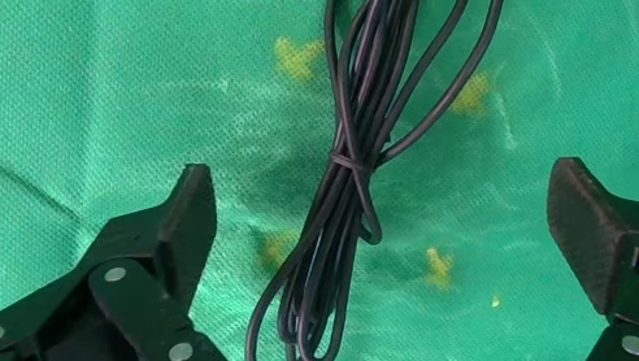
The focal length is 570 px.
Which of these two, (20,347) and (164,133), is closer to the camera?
(20,347)

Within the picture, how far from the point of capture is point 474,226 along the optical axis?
19.3 centimetres

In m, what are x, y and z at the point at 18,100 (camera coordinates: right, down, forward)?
(-0.086, -0.023, 0.166)

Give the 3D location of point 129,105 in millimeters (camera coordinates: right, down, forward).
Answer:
(-56, -22, 169)

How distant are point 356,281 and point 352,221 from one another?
0.108 ft

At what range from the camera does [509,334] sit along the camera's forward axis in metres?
0.21

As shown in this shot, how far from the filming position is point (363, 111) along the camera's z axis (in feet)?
0.52

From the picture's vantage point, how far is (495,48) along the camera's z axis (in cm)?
17.6

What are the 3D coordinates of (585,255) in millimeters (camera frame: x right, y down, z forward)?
(62, 18, 131)

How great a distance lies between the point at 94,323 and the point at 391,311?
0.385ft

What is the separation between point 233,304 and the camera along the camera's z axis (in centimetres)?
19.1

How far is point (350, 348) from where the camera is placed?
0.20 metres

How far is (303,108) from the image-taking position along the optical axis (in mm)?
176

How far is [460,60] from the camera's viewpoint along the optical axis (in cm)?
17.6

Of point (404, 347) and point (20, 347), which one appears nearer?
point (20, 347)

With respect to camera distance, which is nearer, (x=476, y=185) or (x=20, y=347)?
(x=20, y=347)

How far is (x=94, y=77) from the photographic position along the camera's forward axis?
0.17 meters

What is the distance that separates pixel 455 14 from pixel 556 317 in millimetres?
117

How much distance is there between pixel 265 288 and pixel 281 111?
5.9 centimetres

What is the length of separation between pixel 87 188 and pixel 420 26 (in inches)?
4.44
